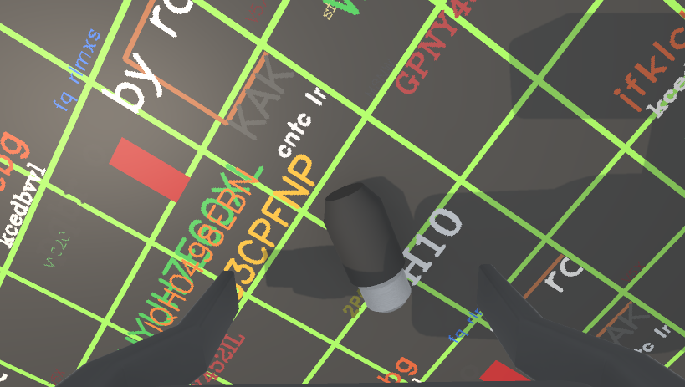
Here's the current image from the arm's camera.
1. Estimate depth: the plug at (367, 246). [mm] Answer in a sentence.
Looking through the camera, the plug at (367, 246) is about 106 mm away.
2. Give the depth of the spot at pixel (457, 311) relative to the camera. [mm] Answer in a sentence.
From where the picture was taken, the spot at pixel (457, 311) is about 136 mm away.
3. In three-dimensional space, how far apart are the spot at pixel (400, 55) and the plug at (367, 246) in mm? Answer in a sentence.
A straight line from the spot at pixel (400, 55) to the plug at (367, 246) would be 62 mm long.
4. The spot at pixel (400, 55) — depth in mm? Answer in a sentence.
The spot at pixel (400, 55) appears at a camera distance of 111 mm.
5. i need the depth for the spot at pixel (273, 3)
[mm] Answer in a sentence.
The z-distance from the camera to the spot at pixel (273, 3) is 107 mm.
